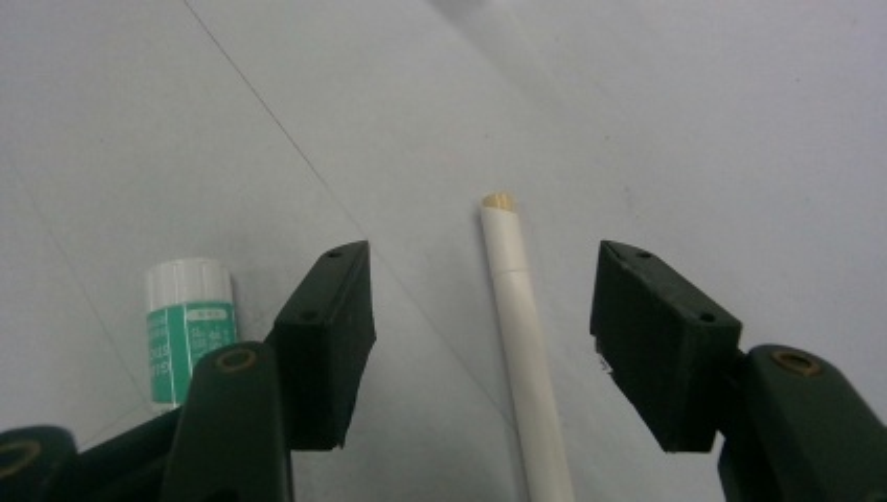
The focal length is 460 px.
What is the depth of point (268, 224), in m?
0.166
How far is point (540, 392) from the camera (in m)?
0.140
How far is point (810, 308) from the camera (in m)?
0.155
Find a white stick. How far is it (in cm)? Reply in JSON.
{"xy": [547, 467], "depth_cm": 13.4}
